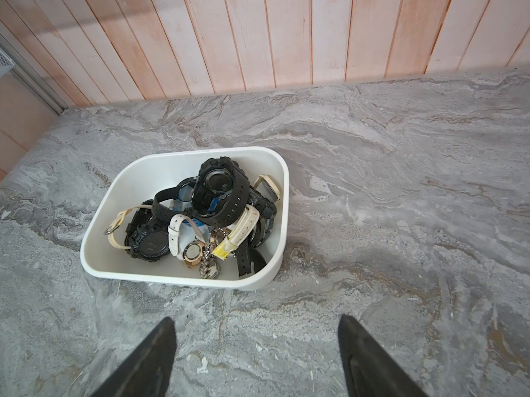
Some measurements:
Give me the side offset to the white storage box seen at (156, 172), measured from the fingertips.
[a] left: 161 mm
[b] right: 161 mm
[a] left: 161 mm
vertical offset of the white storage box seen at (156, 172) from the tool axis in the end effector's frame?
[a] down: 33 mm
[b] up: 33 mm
[a] down: 33 mm
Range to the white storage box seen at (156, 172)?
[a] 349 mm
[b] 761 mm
[a] 349 mm
